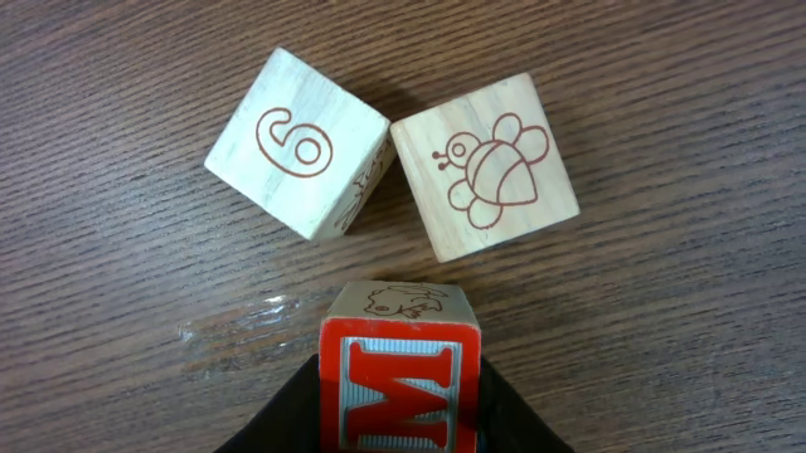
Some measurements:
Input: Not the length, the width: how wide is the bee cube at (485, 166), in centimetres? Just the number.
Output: 3.0
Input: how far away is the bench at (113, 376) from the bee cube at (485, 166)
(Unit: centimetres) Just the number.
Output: 12.7
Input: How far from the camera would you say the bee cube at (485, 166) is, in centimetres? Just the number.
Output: 8.1
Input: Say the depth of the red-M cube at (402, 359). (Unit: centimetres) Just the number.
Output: 7.7
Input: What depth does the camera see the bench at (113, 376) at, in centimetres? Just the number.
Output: 12.4
